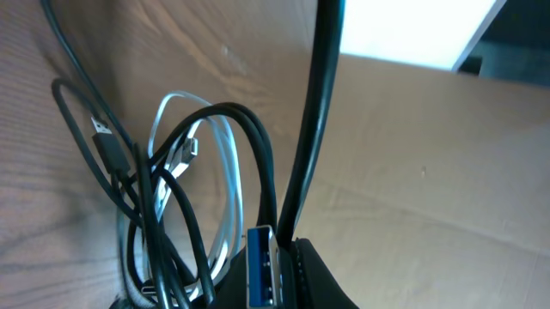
**Next: overall length of the black USB plug. Tell me briefly.**
It's about 2.0 in long.

**Depth reading at the black USB plug? Tell me briefly.**
I'd estimate 9.7 in.

